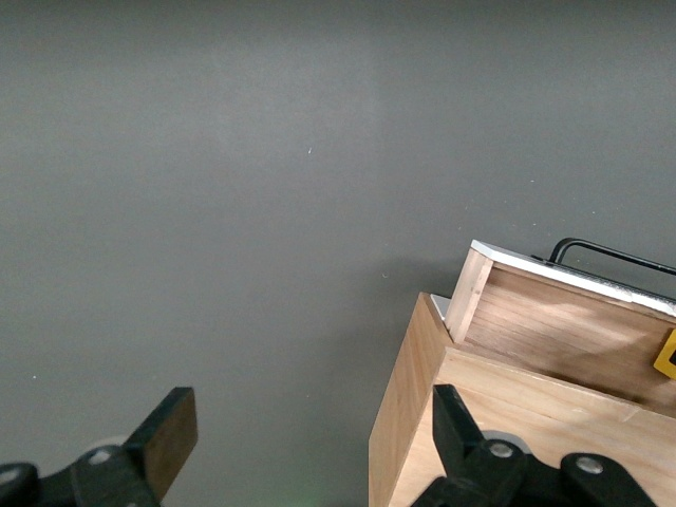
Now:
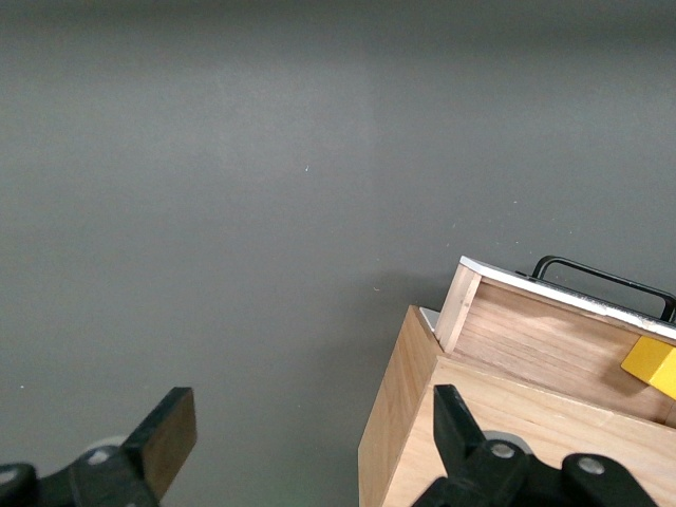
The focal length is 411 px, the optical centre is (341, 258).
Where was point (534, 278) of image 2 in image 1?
[552, 262]
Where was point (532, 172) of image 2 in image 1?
[551, 148]
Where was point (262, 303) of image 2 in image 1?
[267, 292]
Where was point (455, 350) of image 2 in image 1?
[466, 339]
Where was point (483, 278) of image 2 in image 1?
[495, 263]
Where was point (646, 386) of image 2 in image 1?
[674, 377]
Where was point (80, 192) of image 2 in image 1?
[81, 181]
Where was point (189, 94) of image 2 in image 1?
[186, 76]
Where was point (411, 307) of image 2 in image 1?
[421, 295]
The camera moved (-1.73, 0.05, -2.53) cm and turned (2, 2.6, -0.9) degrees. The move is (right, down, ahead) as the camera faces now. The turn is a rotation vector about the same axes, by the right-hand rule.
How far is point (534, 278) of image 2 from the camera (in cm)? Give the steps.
Match in image 1: (552, 262)
Lens distortion: small
Corrected for the turn = (552, 262) rotated by (-2, -2.6, 0.9) degrees = (529, 279)
Disparity in x = 529 - 534 = -5 px, too small to triangulate
Depth ≈ 44.0 cm
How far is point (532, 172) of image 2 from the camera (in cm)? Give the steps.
Match in image 1: (551, 148)
Lens distortion: small
Corrected for the turn = (551, 148) rotated by (-2, -2.6, 0.9) degrees = (528, 168)
Disparity in x = 528 - 532 = -4 px, too small to triangulate
Depth ≈ 58.9 cm
